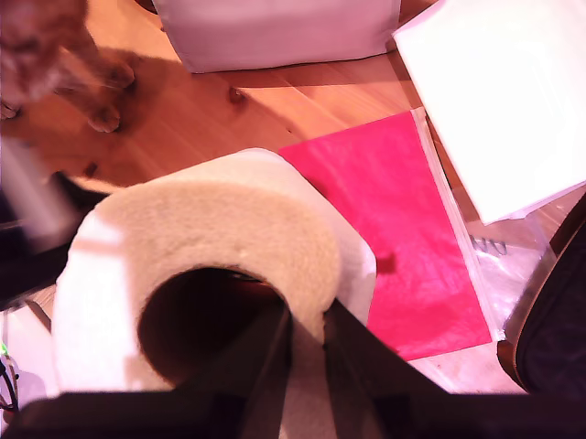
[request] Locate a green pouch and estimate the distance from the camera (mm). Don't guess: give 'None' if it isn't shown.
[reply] None
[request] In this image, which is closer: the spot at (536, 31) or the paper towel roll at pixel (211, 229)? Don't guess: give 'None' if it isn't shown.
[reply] Closer: the paper towel roll at pixel (211, 229)
